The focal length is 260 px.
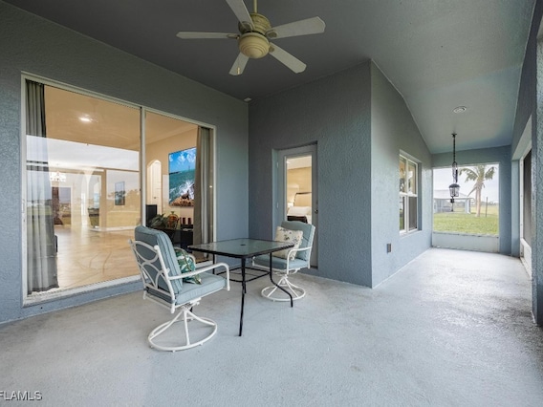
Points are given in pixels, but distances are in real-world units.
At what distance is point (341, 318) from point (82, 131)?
12.7 feet

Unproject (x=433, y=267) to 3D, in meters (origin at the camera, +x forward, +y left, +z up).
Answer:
(4.47, -2.86, -1.13)

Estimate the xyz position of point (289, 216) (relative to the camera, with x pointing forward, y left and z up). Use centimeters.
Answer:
(450, -32, -22)

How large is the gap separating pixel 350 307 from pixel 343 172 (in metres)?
1.81

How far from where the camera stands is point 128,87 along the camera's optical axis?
11.1 feet

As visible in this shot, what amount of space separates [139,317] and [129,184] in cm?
190

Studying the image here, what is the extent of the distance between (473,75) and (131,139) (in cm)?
489

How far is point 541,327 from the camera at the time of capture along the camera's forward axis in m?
2.23

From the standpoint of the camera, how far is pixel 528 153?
461cm

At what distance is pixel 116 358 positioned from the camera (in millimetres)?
1923

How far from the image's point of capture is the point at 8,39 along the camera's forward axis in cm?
257

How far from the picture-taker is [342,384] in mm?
1597

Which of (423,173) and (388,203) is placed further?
(423,173)

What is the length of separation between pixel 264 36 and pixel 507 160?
22.4ft

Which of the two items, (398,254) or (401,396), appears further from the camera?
(398,254)

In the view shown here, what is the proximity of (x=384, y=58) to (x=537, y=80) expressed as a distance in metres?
1.62

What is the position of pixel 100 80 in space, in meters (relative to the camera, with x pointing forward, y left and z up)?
(3.14, 2.00, 1.45)

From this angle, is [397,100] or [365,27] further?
[397,100]

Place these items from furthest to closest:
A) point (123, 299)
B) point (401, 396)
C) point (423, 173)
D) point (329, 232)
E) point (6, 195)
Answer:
point (423, 173)
point (329, 232)
point (123, 299)
point (6, 195)
point (401, 396)

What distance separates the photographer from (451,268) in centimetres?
440

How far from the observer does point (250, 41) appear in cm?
196

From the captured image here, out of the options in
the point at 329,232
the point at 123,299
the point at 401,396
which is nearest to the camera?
the point at 401,396

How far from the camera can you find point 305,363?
182 cm
